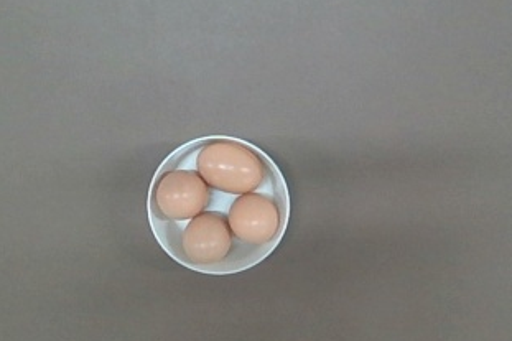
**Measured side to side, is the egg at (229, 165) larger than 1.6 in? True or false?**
True.

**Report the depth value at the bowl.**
21.6 in from the camera.

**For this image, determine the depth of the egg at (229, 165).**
Its depth is about 20.9 in.

